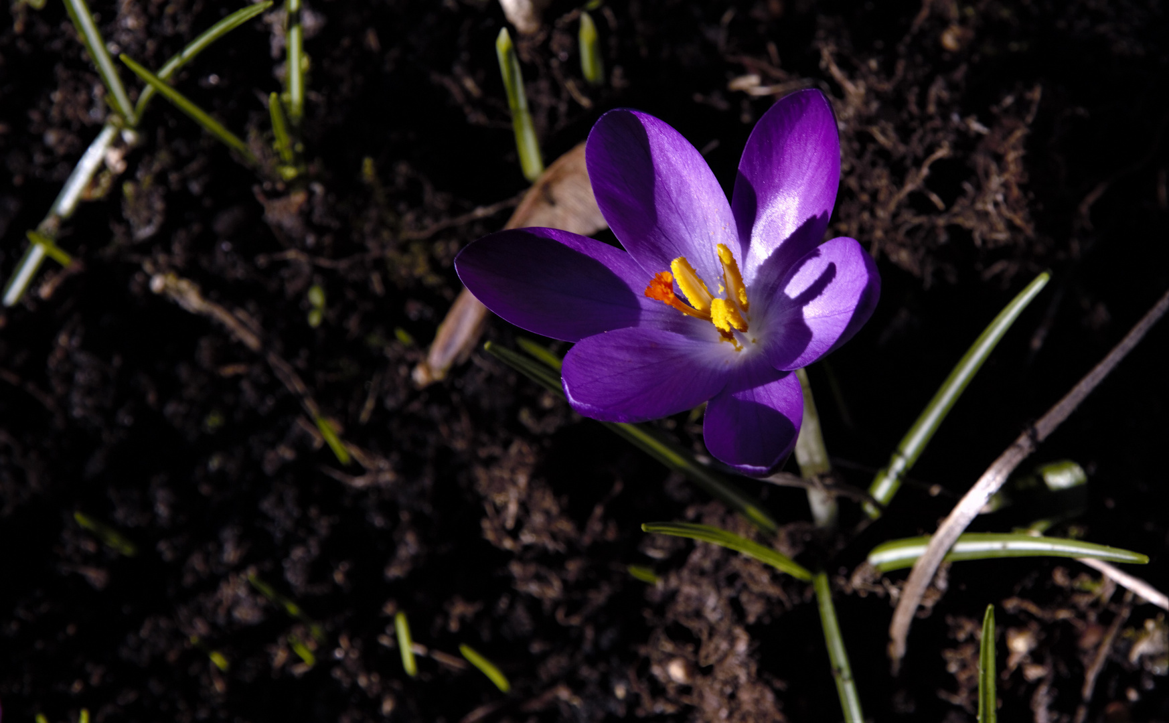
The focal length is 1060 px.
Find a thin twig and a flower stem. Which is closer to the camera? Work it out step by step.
Thin twig: pixel (275, 360), depth: about 18.4 cm
Flower stem: pixel (815, 459), depth: about 15.2 cm
Comparison: 15.2 < 18.4
Closer: flower stem
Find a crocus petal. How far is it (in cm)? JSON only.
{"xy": [558, 284], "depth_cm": 14.2}
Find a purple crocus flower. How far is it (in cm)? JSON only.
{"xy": [693, 279], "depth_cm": 14.5}
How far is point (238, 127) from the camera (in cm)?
18.7
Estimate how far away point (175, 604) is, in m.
0.185
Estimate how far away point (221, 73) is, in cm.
18.7
